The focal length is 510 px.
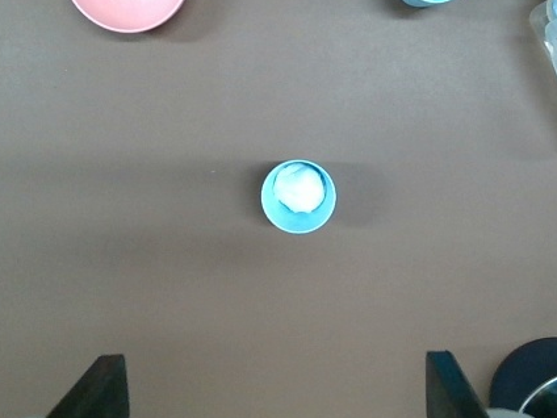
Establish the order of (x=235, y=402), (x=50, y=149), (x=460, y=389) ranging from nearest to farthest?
(x=460, y=389) → (x=50, y=149) → (x=235, y=402)

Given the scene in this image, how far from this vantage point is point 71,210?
24.79 inches

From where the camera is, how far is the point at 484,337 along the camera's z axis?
2.061 feet

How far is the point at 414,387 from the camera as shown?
0.650 meters

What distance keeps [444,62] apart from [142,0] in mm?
347

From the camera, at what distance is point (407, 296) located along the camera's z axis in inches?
24.56

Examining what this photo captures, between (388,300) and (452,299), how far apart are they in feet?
0.260

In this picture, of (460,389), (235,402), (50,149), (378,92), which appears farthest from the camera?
(235,402)

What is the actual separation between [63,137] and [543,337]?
2.076 ft

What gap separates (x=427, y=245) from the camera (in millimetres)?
608

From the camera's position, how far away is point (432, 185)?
1.940 ft

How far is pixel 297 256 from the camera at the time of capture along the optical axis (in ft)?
2.043

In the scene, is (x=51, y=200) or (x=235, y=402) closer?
(x=51, y=200)

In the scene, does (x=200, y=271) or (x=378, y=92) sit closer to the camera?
(x=378, y=92)

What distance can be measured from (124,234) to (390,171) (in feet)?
1.081

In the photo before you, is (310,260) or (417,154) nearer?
(417,154)

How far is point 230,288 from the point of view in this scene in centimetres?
63.7

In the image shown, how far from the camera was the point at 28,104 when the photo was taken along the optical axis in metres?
0.604

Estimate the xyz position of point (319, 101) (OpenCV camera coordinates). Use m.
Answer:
(0.048, -0.124, 0.579)

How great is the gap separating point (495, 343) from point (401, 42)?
0.387m

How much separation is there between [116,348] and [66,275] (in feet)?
0.367

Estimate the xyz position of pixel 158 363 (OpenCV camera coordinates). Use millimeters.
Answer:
(-151, 194, 666)

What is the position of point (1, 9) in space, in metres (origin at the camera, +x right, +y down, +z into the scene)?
(-0.315, -0.227, 0.582)
